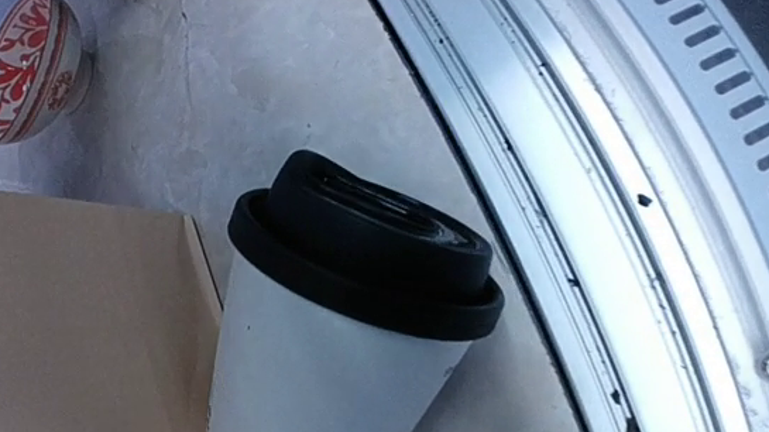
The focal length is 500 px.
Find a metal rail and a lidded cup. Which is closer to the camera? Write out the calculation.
Metal rail: at (607, 225), depth ≈ 17.0 cm
Lidded cup: at (322, 407), depth ≈ 13.8 cm
Comparison: 13.8 < 17.0
Closer: lidded cup
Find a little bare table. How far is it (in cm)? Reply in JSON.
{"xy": [493, 421], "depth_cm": 18.7}
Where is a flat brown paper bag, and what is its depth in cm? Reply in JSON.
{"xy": [54, 393], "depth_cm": 13.7}
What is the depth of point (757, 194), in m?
0.14
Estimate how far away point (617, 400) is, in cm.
16.9
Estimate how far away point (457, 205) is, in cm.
19.2
